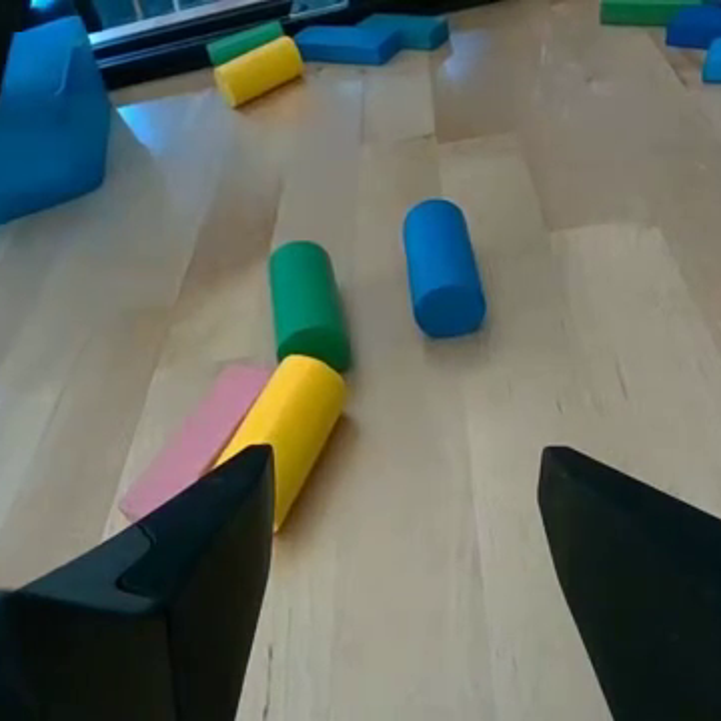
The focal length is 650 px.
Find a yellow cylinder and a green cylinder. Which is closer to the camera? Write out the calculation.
Yellow cylinder: at (285, 425), depth ≈ 23.0 cm
Green cylinder: at (309, 301), depth ≈ 26.9 cm
Depths: 23.0 < 26.9
Closer to the camera: yellow cylinder
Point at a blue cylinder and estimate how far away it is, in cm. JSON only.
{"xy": [441, 265], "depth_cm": 26.3}
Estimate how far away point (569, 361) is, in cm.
25.3
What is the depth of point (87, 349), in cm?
32.9
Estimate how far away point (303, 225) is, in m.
0.360
